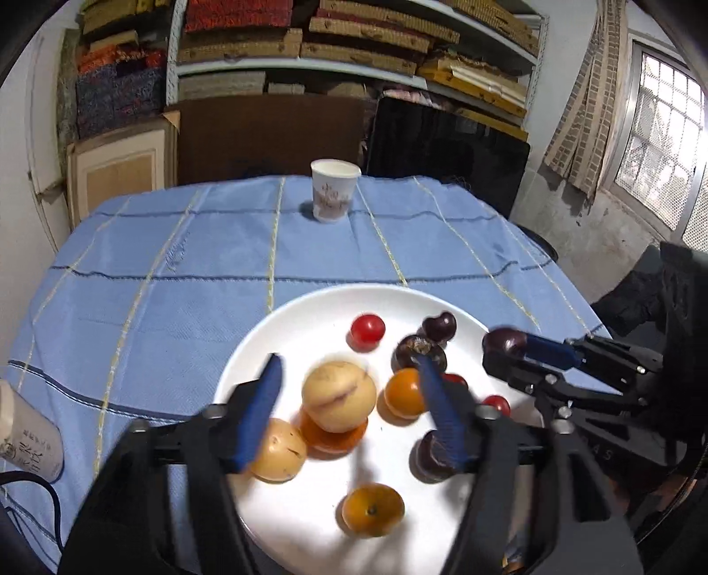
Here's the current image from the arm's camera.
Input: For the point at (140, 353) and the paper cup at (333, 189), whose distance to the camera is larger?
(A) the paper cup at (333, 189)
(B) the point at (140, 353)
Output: A
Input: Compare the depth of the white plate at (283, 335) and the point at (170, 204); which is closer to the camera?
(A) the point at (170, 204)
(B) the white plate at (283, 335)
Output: B
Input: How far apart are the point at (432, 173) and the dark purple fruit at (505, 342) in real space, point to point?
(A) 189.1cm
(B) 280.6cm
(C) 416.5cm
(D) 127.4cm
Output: D
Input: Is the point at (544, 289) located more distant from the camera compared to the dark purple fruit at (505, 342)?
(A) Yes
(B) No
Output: A
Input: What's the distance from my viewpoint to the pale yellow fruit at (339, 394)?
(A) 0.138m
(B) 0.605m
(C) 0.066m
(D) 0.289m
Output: A
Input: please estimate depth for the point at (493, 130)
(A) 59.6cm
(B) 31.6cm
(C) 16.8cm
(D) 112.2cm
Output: D
